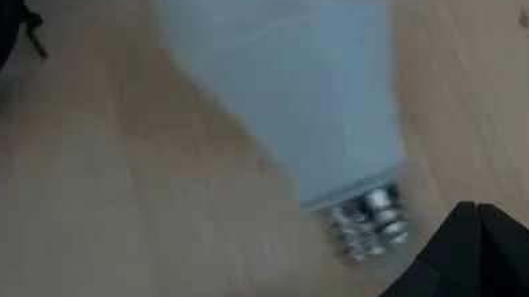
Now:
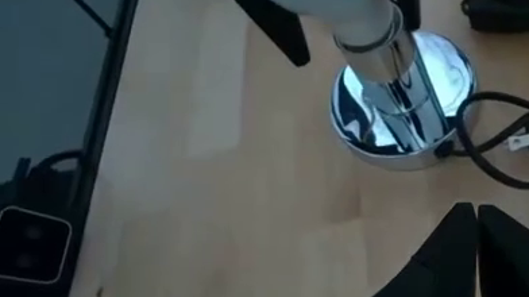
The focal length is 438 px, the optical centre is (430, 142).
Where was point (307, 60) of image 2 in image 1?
moved
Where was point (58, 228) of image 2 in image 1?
out of view
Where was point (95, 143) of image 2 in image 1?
out of view
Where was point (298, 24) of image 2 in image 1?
moved
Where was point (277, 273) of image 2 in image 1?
out of view
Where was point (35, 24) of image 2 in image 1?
out of view
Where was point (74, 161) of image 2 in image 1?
out of view
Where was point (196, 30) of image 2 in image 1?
out of view
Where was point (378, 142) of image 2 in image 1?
out of view
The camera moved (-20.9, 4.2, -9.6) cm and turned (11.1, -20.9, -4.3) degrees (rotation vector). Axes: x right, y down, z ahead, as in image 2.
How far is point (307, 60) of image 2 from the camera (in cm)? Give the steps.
In image 1: it moved, so can't triangulate
Depth ≈ 21.2 cm
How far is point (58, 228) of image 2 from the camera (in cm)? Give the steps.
In image 1: out of view, so can't triangulate
Depth ≈ 29.3 cm
